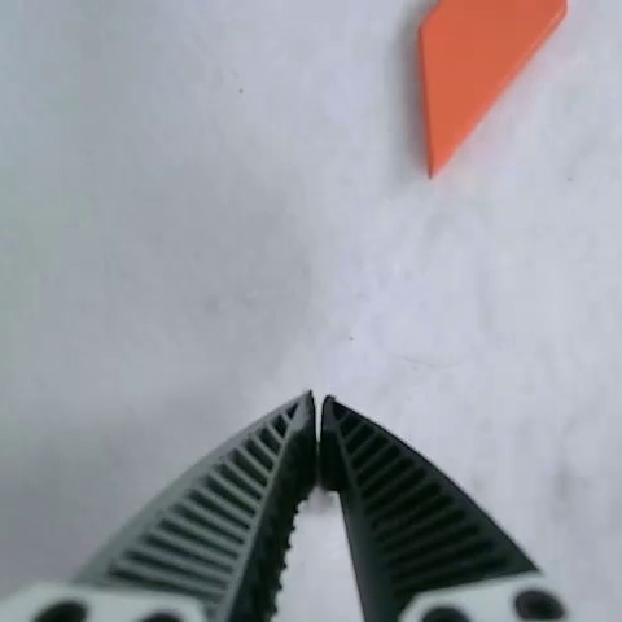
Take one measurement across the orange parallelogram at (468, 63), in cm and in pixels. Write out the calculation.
True size ≈ 2.5 cm
Edge pixels: (420, 25), (503, 92)
Apparent size = √((503 − 420)² + (92 − 25)²) = 107 px
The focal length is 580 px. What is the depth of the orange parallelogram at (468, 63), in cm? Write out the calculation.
Distance from the camera = focal length × true size / apparent size = 580 × 2.5 / 107 = 13.6 cm
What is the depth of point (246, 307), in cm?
15.3
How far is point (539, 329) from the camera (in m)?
0.15
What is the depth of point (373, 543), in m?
0.09
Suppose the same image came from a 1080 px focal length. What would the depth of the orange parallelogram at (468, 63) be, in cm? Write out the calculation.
Distance from the camera = focal length × true size / apparent size = 1080 × 2.5 / 107 = 25.2 cm
